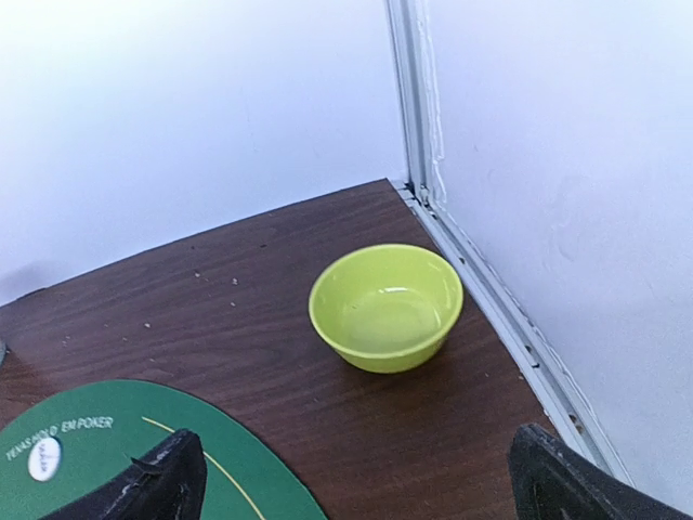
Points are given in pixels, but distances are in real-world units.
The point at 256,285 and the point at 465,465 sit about 268 mm from each other.
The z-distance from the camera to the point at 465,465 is 207 mm.
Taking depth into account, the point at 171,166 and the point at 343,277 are 295 mm apart.
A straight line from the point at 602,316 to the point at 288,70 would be 414 mm long.
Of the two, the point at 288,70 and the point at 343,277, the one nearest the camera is the point at 343,277.
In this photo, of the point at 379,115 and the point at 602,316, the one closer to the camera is the point at 602,316.
